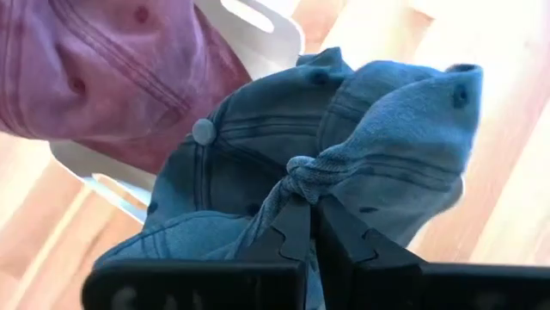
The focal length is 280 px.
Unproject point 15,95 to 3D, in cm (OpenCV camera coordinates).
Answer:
(-14.0, -3.3, 14.8)

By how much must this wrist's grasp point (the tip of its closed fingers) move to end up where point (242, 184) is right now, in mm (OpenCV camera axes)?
(-31, -2, 60)

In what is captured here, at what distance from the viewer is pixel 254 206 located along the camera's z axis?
6.60 inches

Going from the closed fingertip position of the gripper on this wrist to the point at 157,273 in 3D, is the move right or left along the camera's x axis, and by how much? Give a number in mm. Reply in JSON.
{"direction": "left", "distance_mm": 25}

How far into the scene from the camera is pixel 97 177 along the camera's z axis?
0.735ft

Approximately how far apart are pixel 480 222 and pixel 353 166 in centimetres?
25.9

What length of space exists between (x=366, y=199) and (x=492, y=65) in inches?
12.10

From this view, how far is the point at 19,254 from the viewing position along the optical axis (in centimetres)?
28.0

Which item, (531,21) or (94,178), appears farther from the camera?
(531,21)

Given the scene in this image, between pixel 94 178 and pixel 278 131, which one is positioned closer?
pixel 278 131

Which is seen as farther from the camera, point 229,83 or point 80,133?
point 229,83

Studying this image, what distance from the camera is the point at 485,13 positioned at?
1.048 ft

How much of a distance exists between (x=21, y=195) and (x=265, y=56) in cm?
29.3

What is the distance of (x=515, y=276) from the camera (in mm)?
34

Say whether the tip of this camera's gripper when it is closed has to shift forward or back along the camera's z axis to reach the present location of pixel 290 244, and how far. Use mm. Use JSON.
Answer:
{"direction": "back", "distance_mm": 45}

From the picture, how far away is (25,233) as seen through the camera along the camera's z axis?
0.283 metres

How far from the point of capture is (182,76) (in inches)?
7.96

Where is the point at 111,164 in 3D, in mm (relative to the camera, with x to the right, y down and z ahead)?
(-142, 6, 236)

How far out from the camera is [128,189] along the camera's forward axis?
0.221 meters

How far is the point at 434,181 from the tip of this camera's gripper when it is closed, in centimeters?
5.3

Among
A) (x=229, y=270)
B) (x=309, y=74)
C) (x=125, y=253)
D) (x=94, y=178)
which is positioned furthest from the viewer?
(x=94, y=178)

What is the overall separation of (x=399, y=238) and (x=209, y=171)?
111mm

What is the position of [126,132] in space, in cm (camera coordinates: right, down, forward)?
(-10.6, -1.8, 19.4)

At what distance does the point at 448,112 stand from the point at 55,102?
20.2 centimetres

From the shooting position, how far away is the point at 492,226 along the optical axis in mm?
278

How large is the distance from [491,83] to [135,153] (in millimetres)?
369

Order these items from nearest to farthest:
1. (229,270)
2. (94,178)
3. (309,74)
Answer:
(229,270), (309,74), (94,178)
